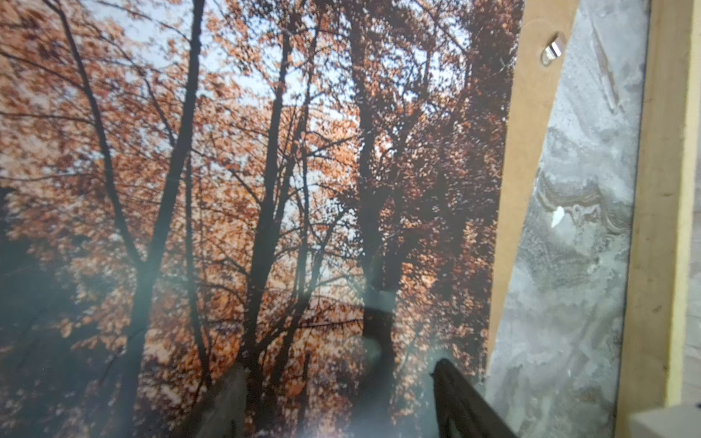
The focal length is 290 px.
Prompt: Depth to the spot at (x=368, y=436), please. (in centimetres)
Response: 11.1 centimetres

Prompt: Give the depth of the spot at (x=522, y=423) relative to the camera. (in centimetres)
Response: 14.7 centimetres

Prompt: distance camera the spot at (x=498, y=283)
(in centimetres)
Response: 13.8 centimetres

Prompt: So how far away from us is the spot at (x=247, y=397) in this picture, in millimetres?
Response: 96 millimetres

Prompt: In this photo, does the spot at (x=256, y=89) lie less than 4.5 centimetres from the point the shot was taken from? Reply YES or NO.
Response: NO

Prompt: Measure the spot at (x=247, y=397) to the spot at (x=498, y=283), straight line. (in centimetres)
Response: 11.4 centimetres

